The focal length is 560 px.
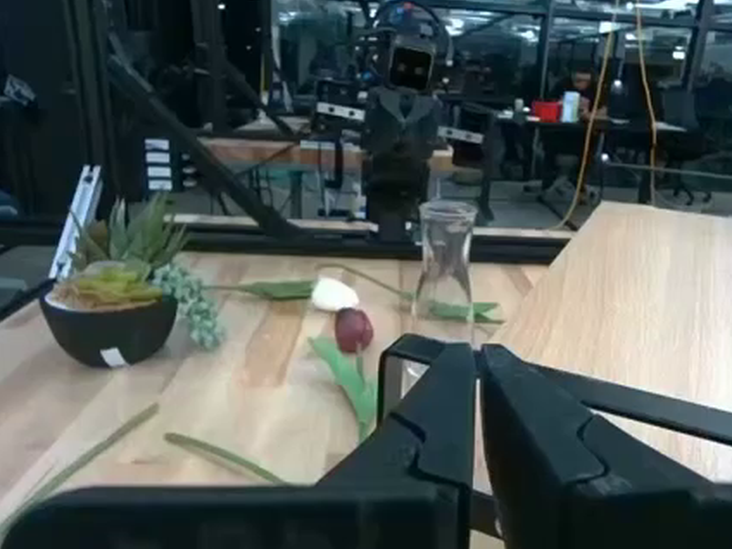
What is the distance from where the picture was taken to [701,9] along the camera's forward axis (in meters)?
4.10

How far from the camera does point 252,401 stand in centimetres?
44.1

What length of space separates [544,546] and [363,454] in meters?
0.02

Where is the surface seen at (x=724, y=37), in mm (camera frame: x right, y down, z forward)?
(2798, -1863, 4076)

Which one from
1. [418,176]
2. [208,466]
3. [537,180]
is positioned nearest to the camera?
[208,466]

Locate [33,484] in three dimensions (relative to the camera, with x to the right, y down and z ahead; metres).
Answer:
(-0.194, 0.124, 0.355)

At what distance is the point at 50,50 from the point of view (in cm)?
326.2

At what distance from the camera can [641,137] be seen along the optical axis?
14.068 ft

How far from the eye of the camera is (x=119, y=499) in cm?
3.7

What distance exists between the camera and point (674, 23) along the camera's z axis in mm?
4159

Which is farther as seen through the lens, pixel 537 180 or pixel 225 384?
pixel 537 180

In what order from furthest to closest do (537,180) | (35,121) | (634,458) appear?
(537,180) > (35,121) > (634,458)

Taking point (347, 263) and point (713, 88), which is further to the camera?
point (713, 88)

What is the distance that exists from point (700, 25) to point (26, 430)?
16.834 feet

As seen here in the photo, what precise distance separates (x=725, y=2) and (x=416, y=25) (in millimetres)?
4790

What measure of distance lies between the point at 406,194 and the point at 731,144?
4.45 meters

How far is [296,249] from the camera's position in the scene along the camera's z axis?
0.77 m

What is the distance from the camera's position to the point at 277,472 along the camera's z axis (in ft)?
1.20

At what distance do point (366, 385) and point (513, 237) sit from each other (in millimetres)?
446

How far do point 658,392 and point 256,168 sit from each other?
1.65 m

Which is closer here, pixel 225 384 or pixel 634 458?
pixel 634 458

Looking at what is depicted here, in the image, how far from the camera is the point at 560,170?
158.85 inches

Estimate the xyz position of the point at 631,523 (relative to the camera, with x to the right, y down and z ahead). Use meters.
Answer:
(0.021, 0.020, 0.042)
